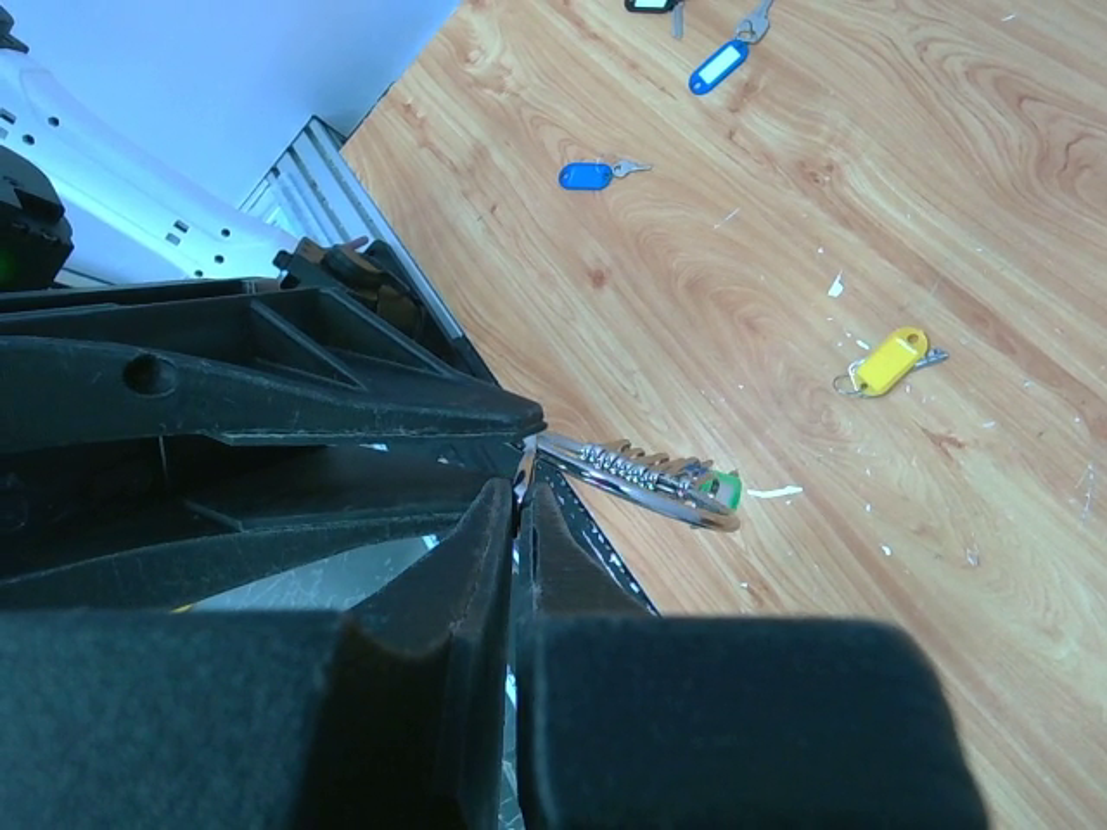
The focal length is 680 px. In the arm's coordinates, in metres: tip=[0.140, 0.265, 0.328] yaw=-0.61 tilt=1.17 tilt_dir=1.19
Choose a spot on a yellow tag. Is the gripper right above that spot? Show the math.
Yellow tag: pixel (896, 355)
Where the gripper would land: (782, 551)
Gap right in the picture ≈ 0.078 m
Gap up in the picture ≈ 0.114 m
Picture right, in the arm's axes = (cos(yaw), sin(yaw)) = (cos(-0.61), sin(-0.61)) = (0.820, -0.573)
Picture up, in the arm's axes = (-sin(yaw), cos(yaw)) = (0.573, 0.820)
Move = gap right × picture right + gap up × picture up = 0.078 × (0.820, -0.573) + 0.114 × (0.573, 0.820) = (0.129, 0.049) m
New position = tip + move = (0.140, 0.265) + (0.129, 0.049) = (0.269, 0.314) m
Distance to move = √(0.129² + 0.049²) = 0.138 m
Lined up (within 0.02 m)? 0.138 ≥ 0.02, so no
